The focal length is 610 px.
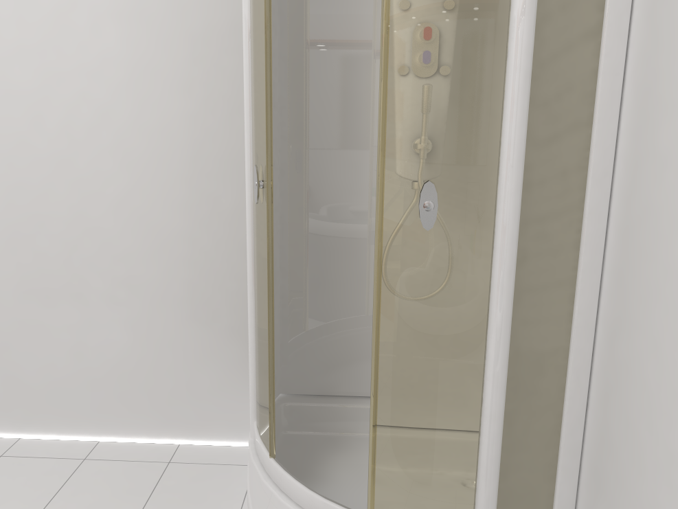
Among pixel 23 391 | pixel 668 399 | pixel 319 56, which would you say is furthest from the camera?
pixel 23 391

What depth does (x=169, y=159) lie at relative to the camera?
224cm

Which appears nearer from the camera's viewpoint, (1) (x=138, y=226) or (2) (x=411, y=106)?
(2) (x=411, y=106)

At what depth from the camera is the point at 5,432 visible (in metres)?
2.51

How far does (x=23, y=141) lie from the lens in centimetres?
225

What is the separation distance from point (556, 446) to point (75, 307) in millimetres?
1822

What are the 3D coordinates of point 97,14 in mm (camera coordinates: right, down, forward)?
(-851, -846, 2142)

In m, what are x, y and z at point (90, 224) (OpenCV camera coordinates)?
(-0.94, -0.11, 2.31)

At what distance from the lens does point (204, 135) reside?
87.4 inches

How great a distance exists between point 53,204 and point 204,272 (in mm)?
621

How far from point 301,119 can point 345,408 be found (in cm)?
110

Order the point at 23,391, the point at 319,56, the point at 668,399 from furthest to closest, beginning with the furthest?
the point at 23,391, the point at 319,56, the point at 668,399

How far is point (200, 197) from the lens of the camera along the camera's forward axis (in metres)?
2.27

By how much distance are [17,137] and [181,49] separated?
2.30 feet

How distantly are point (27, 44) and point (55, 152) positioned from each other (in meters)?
0.38

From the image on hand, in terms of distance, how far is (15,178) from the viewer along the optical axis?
2.28 meters

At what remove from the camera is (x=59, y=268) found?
2.35 metres

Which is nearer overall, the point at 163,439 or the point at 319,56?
the point at 319,56

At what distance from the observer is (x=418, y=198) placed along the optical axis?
135cm

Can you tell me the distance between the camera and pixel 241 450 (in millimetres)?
2438

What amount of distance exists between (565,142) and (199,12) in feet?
4.63

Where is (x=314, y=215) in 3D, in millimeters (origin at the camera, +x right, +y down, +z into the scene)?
(-89, -144, 2242)
